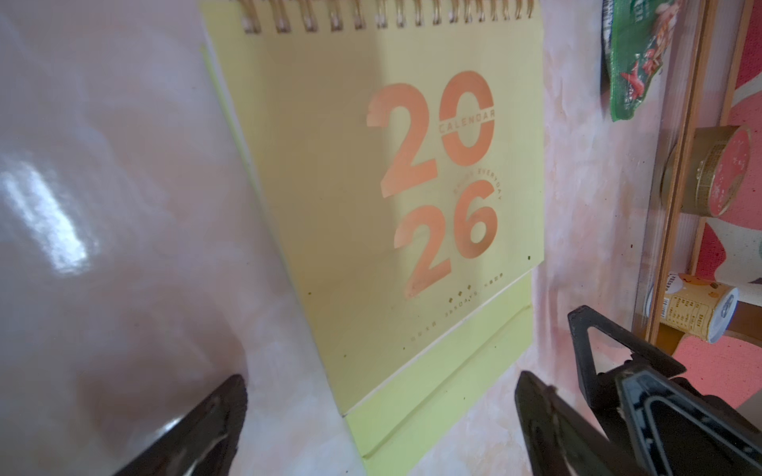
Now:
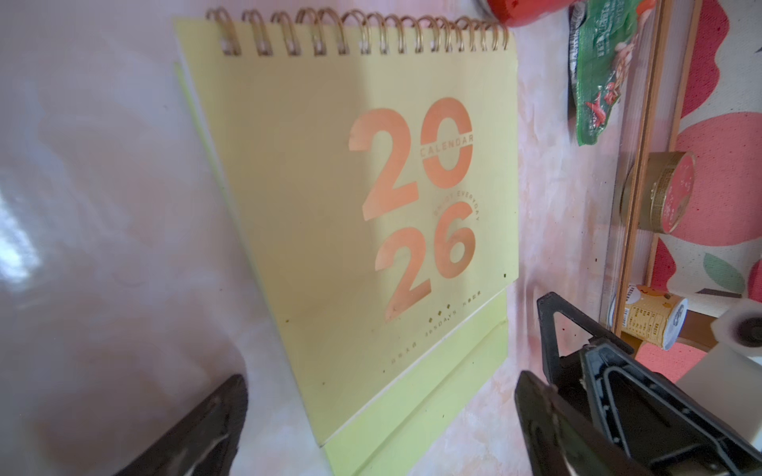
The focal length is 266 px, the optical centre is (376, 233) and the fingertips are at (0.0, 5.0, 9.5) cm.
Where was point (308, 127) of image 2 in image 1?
[328, 104]
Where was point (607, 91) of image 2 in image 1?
[646, 60]
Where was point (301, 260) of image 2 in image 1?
[321, 235]
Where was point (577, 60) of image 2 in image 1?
[611, 27]
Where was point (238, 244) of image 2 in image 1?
[262, 218]
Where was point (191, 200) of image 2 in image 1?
[219, 176]
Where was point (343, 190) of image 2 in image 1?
[362, 167]
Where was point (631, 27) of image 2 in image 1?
out of view
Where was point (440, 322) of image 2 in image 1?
[461, 302]
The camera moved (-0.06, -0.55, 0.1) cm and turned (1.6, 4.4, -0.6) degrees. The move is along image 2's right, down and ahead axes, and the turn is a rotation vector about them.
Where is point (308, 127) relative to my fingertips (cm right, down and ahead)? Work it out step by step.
Match in image 1: (328, 104)
Lens distortion: small
Without the rotation = (328, 104) rotated by (-1.6, -4.4, 0.6) degrees = (309, 110)
Disparity in y = 110 - 127 = -17 px
Pixels from centre = 110 - 233 = -123 px
Depth = (focal length × move down - pixels from centre × move ahead) / disparity = (266 × (-0.55) - (-123) × 0.1) / (-17) = (-146.3 - (-12.3)) / (-17) = -134 / (-17) = 7.9 cm
Right of the camera ≈ -2.0 cm
Down from the camera ≈ -2.9 cm
Offset = (right, down, depth) - fingertips = (-2.0, -2.9, 7.9) - (0.0, 5.0, 9.5) = (-2.0, -7.9, -1.6) cm
Would closing now pinch that exact spot? no
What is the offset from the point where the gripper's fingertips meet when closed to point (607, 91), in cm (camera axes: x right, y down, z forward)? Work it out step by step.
Match in image 1: (646, 60)
Lens distortion: small
Without the rotation = (646, 60) rotated by (-1.6, -4.4, 0.6) degrees = (605, 84)
Disparity in y = 84 - 91 = -7 px, too small to triangulate
Depth by eye ≈ 19.7 cm
Right of the camera ≈ 17.2 cm
Down from the camera ≈ -9.8 cm
Offset = (right, down, depth) - fingertips = (17.2, -9.8, 19.7) - (0.0, 5.0, 9.5) = (17.2, -14.8, 10.2) cm
Would closing now pinch that exact spot? no
